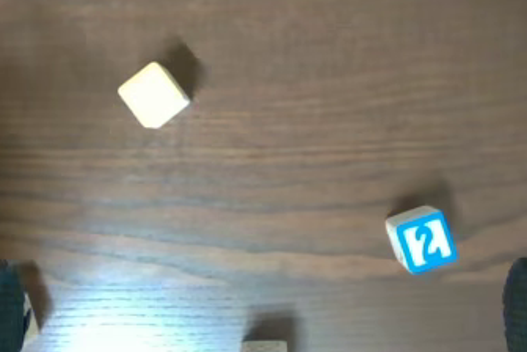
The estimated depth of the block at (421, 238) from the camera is 299 millimeters.
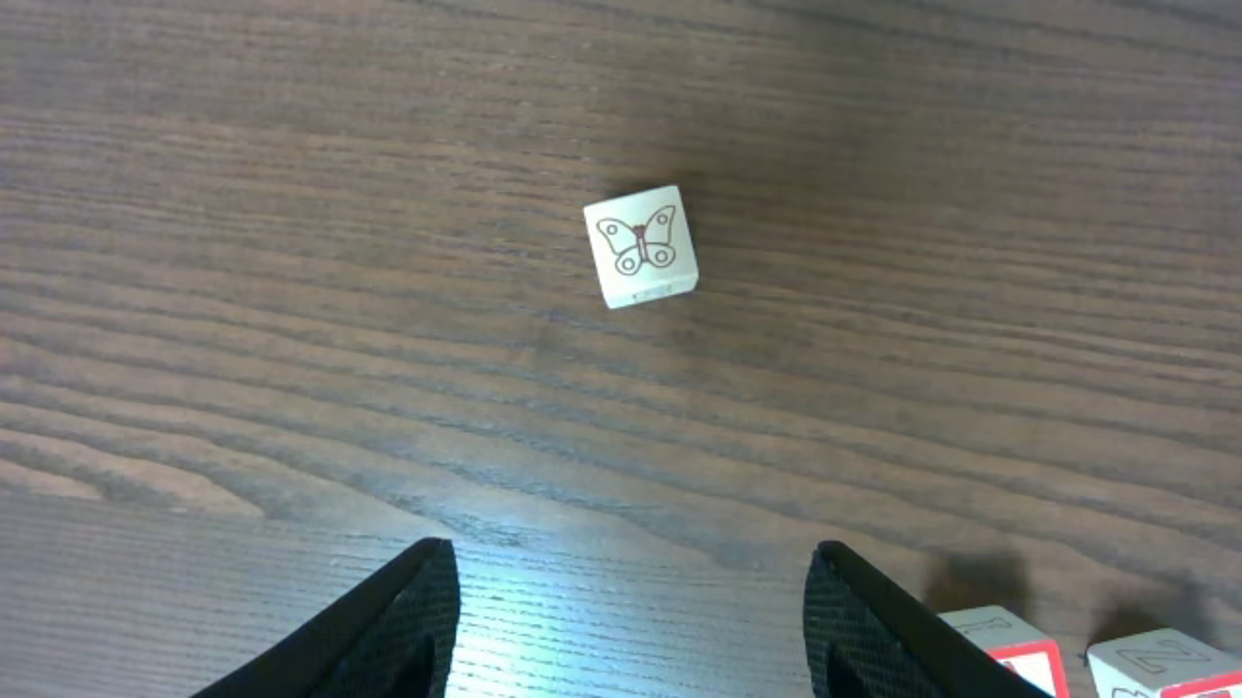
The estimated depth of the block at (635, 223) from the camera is 194 millimeters.
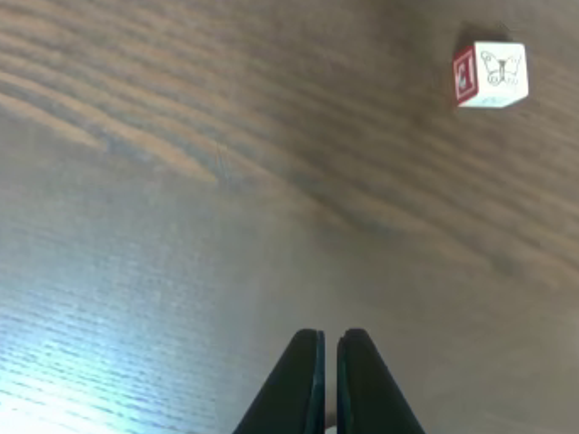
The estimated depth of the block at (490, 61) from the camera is 300 millimeters.
